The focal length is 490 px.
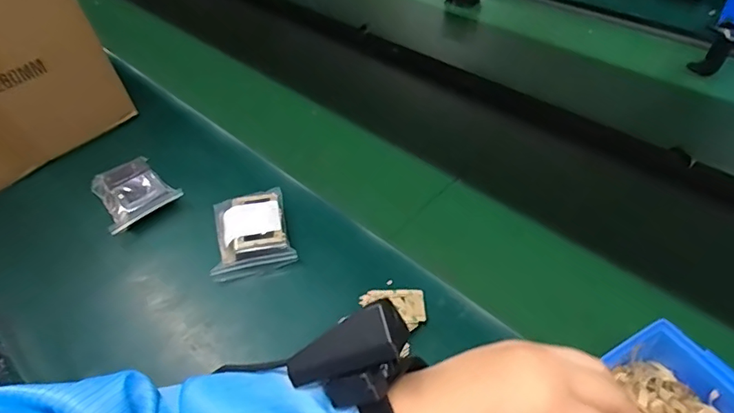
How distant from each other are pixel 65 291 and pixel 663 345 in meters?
0.610

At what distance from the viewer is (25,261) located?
0.586 metres

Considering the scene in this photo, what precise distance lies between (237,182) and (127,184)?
5.17 inches

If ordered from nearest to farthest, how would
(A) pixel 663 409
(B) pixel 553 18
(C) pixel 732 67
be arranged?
(A) pixel 663 409
(C) pixel 732 67
(B) pixel 553 18

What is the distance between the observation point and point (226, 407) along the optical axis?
0.977 feet

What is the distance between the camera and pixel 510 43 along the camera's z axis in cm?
94.5

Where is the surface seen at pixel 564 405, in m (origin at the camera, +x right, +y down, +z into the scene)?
(0.097, 0.098, 0.241)

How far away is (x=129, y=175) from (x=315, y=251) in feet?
0.877

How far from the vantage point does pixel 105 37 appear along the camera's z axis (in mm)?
1038

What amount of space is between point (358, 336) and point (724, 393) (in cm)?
28.9

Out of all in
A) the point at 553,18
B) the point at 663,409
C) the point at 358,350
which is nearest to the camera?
the point at 358,350

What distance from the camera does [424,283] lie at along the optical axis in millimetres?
500

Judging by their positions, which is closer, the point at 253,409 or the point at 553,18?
the point at 253,409

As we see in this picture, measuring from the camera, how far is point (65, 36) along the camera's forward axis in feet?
2.204

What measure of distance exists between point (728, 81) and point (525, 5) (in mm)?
356

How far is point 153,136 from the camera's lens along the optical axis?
708 millimetres

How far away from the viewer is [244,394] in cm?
30.1

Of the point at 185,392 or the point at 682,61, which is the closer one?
the point at 185,392

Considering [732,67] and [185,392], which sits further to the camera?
[732,67]

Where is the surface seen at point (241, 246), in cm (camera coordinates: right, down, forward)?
(-13.4, 4.3, 52.4)

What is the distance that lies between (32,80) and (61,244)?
212 millimetres

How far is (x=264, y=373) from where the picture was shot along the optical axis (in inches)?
12.16

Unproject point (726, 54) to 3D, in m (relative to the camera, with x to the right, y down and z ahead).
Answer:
(0.520, -0.220, 0.708)
